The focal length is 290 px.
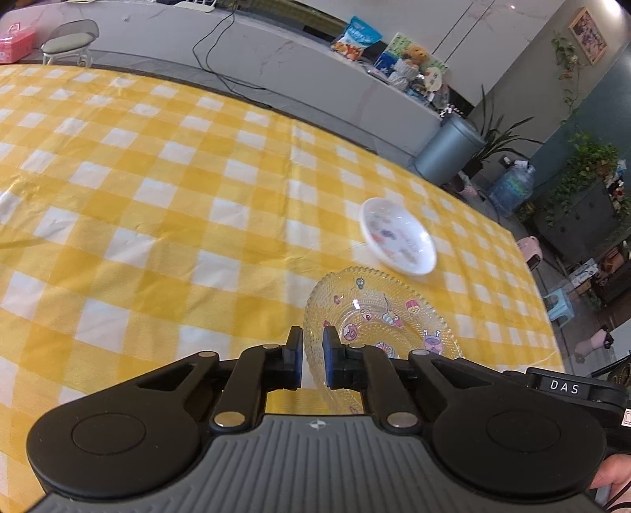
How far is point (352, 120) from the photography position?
1.450m

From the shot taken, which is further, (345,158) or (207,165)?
(345,158)

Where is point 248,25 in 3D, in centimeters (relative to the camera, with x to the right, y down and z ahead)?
(-31.5, -110.1, 100.6)

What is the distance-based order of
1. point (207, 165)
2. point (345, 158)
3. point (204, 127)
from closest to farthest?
point (207, 165), point (204, 127), point (345, 158)

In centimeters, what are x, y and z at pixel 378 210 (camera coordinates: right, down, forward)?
(6.7, -5.7, 30.9)

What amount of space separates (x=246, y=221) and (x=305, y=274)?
0.062m

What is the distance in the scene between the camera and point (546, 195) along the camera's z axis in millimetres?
1986

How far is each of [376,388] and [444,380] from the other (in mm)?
21

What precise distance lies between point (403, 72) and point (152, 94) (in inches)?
59.34

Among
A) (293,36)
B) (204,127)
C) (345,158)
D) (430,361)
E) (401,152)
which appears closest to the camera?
(430,361)

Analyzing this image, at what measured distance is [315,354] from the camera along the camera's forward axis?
15.8cm

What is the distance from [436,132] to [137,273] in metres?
1.717

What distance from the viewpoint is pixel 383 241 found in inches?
11.37

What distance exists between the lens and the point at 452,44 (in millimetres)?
1227

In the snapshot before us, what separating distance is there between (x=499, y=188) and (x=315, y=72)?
1.627 meters

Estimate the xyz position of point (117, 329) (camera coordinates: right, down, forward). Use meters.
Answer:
(-0.112, 0.037, 0.136)

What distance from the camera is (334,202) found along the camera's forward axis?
0.955 feet

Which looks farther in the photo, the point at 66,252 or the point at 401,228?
the point at 401,228

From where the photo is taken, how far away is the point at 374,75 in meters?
1.281

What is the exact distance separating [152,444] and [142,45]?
5.512 ft

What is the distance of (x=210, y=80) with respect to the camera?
3.680 ft

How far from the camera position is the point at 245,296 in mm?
188

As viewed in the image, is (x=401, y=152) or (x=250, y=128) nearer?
(x=250, y=128)
